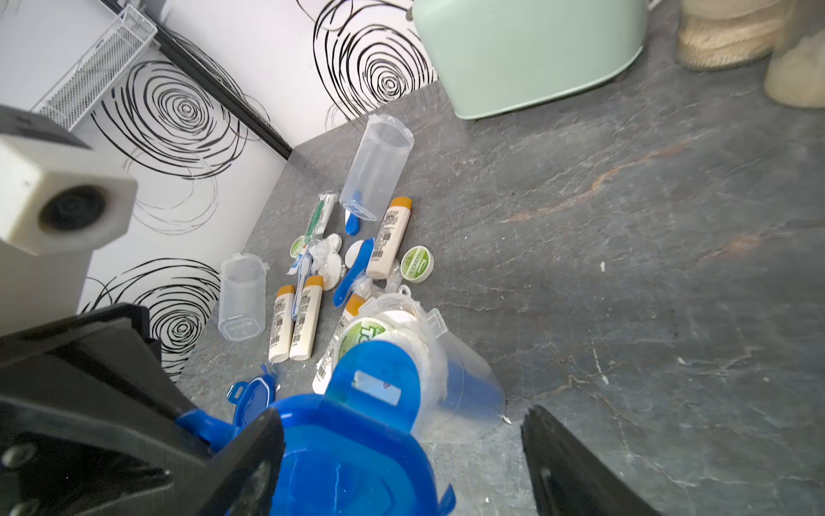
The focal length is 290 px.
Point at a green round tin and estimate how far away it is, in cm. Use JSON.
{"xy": [417, 264], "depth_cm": 36.7}
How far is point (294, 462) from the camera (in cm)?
10.0
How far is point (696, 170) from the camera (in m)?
0.247
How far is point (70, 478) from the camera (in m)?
0.112
